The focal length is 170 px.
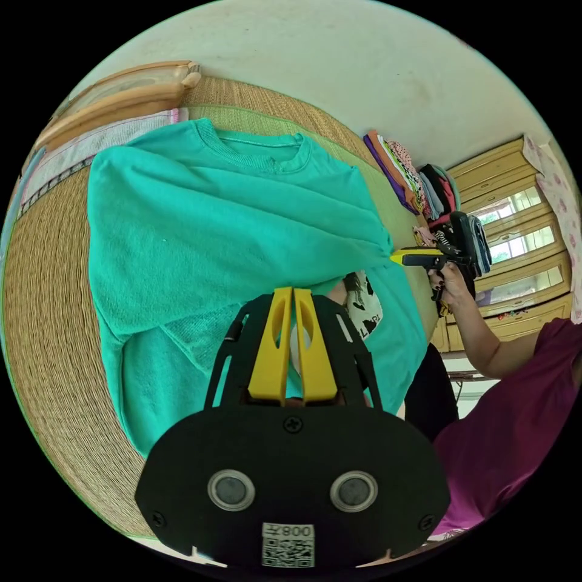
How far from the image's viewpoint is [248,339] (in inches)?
3.26

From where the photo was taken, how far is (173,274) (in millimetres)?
140

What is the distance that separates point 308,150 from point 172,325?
46.3cm

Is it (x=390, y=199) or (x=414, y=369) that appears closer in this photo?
(x=414, y=369)

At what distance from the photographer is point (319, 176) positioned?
339mm

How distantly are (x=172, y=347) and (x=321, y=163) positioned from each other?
1.580 feet

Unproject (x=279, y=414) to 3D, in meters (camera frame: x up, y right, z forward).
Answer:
(-0.041, -0.005, 0.049)

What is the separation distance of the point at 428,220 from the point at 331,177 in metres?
1.39

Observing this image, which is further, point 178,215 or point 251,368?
point 178,215

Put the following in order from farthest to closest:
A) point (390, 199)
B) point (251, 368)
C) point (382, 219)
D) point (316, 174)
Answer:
point (390, 199) > point (382, 219) > point (316, 174) > point (251, 368)

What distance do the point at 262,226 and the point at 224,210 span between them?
51mm

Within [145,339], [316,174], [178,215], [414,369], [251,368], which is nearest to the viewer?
[251,368]

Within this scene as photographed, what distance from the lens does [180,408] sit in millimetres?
129

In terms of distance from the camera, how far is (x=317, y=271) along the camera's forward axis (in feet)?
0.81

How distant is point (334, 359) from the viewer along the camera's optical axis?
0.242ft

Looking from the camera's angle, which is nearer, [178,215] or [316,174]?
[178,215]

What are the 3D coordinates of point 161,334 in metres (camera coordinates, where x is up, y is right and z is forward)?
(-0.041, -0.135, 0.139)

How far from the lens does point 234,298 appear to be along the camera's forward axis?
0.17 m

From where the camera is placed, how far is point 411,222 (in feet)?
2.52

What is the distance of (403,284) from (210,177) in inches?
21.30

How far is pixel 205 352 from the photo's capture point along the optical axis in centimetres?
15.2

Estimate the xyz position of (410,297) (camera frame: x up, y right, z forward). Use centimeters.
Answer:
(-1.0, 37.0, 46.6)

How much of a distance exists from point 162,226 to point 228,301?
112mm
